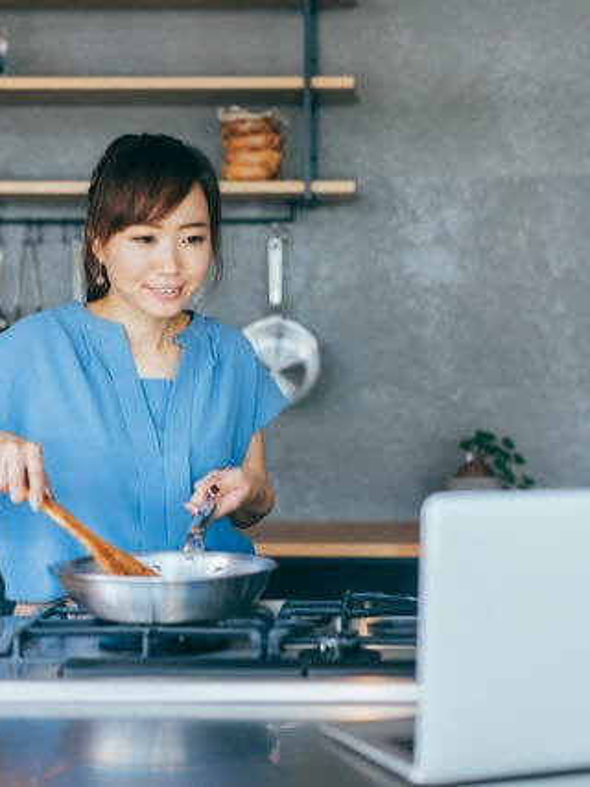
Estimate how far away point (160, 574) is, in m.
1.185
